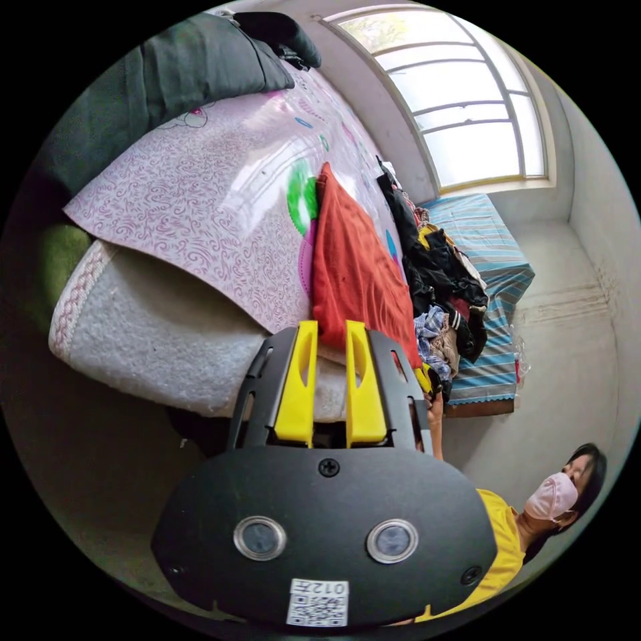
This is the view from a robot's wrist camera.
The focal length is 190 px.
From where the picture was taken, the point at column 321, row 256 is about 0.244 m away.
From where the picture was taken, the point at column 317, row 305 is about 0.233 m away.
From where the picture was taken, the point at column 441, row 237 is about 1.104 m away.
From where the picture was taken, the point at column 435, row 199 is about 2.082 m away.
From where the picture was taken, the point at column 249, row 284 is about 0.142 m away.
